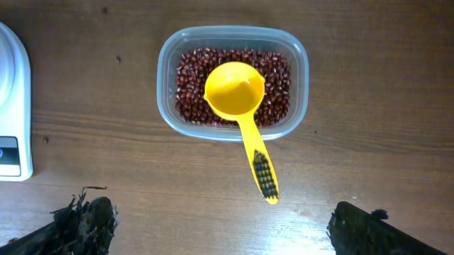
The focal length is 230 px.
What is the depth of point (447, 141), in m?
0.312
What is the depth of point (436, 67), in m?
0.312
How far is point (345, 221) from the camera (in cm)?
8.6
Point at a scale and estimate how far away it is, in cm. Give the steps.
Pixel: (16, 166)
Edges: (16, 36), (16, 180)
Size in the image = 180 − 36 = 144 px
Actual size ≈ 19.4 cm
Depth = focal length × actual size ÷ size in the image = 230 × 19.4 ÷ 144 = 31.0 cm
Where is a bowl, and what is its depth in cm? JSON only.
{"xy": [265, 39], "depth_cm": 24.8}
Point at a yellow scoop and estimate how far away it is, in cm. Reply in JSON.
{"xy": [234, 95], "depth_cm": 25.6}
